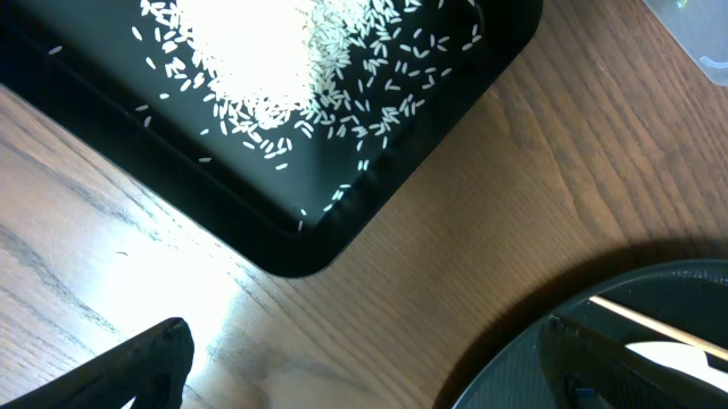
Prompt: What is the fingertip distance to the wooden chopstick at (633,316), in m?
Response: 0.258 metres

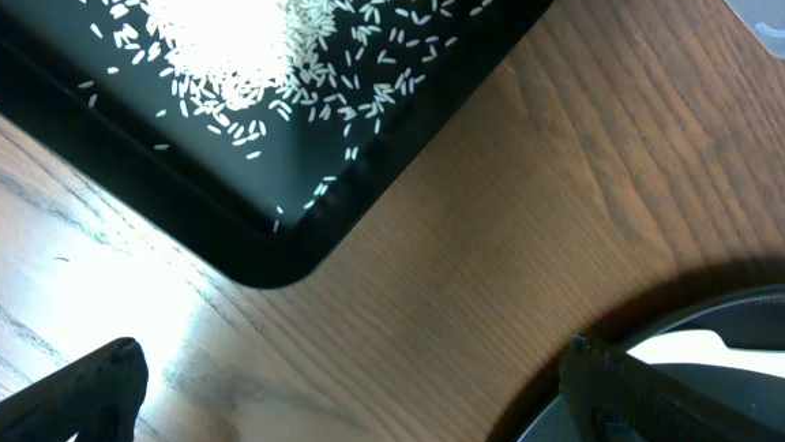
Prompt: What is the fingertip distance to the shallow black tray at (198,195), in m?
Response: 0.133 metres

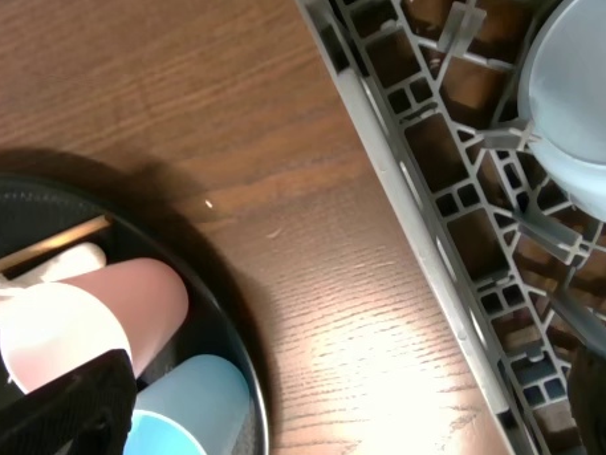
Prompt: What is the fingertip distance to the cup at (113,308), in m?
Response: 0.173 metres

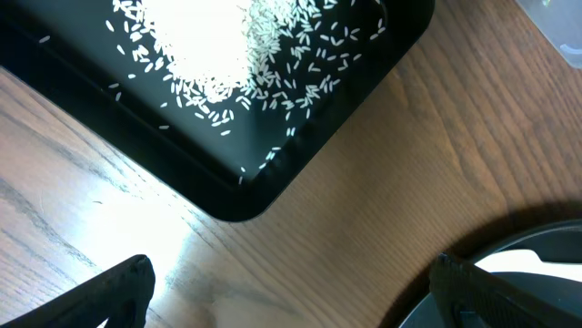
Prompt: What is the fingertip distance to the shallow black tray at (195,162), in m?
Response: 0.132 metres

